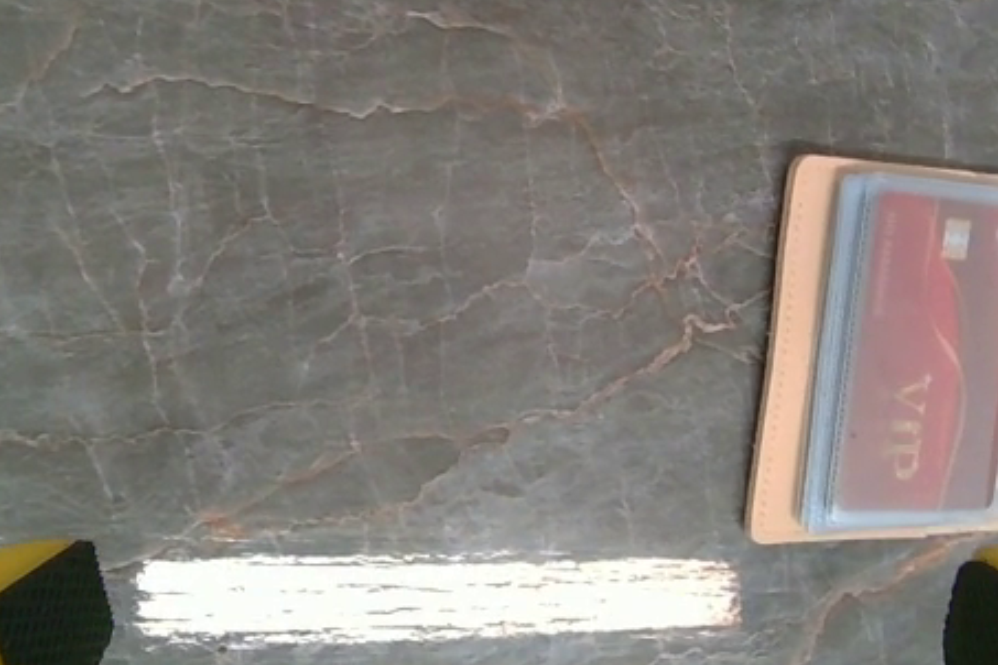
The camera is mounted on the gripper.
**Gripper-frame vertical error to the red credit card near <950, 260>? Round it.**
You'd move 3 cm down.

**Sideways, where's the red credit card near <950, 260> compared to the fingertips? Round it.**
Something like 11 cm right.

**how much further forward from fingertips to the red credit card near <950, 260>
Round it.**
Estimated 14 cm.

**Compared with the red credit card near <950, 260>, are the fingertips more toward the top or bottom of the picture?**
The fingertips are closer to the bottom edge than the red credit card near <950, 260>.

